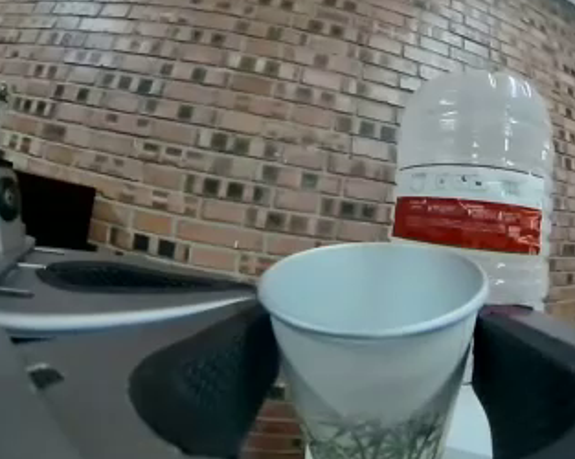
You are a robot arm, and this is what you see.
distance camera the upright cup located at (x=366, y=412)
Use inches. About 2.9 in.
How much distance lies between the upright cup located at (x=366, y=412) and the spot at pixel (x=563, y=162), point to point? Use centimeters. About 122.5 cm.
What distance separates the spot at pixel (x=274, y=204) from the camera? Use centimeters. About 73.1 cm.
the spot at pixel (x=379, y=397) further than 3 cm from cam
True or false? True.
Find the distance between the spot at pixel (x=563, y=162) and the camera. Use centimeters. About 69.9 cm.
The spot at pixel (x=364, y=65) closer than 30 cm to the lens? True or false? False.
